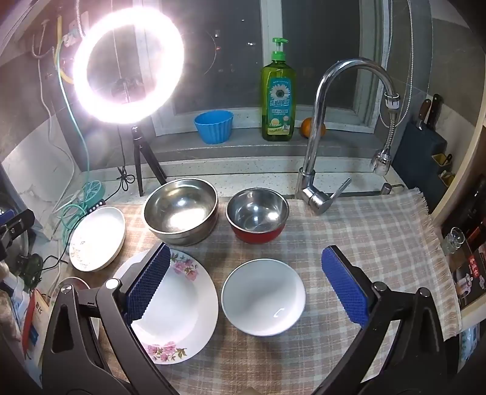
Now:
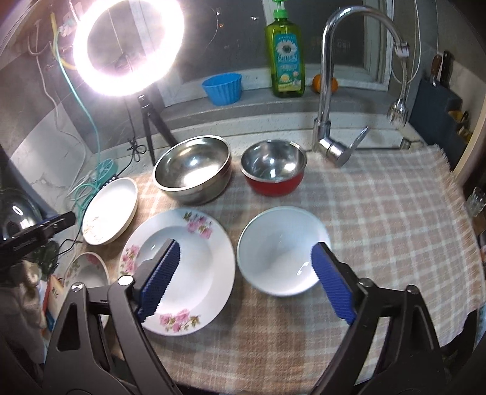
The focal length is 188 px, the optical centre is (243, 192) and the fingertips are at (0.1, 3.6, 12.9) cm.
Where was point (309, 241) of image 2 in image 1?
[286, 289]
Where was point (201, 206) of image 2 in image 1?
[187, 247]
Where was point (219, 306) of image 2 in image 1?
[204, 341]
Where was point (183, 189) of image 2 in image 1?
[171, 233]
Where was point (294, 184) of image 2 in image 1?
[276, 234]
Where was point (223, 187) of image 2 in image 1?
[208, 232]
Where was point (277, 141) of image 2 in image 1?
[263, 189]
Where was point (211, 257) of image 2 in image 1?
[196, 297]
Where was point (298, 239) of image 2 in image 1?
[277, 286]
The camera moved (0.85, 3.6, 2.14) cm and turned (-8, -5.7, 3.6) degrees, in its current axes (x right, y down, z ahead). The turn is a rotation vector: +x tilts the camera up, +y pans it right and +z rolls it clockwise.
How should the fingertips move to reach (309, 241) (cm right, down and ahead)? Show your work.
Same point in image 1: (286, 289)
Lens distortion: too large to triangulate
Depth ≈ 22.6 cm
Right of the camera ≈ 8.4 cm
Down from the camera ≈ 6.3 cm
Offset = (right, down, depth) - fingertips = (8.4, 6.3, 22.6) - (0.1, 3.6, 12.9) = (8.3, 2.7, 9.7) cm
Between the fingers? no
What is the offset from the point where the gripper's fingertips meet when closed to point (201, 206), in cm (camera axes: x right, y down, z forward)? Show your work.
Same point in image 1: (187, 247)
Lens distortion: too large to triangulate
Depth ≈ 33.4 cm
Right of the camera ≈ -7.7 cm
Down from the camera ≈ 2.6 cm
Offset = (right, down, depth) - fingertips = (-7.7, 2.6, 33.4) - (0.1, 3.6, 12.9) = (-7.8, -1.0, 20.5) cm
Between the fingers? no
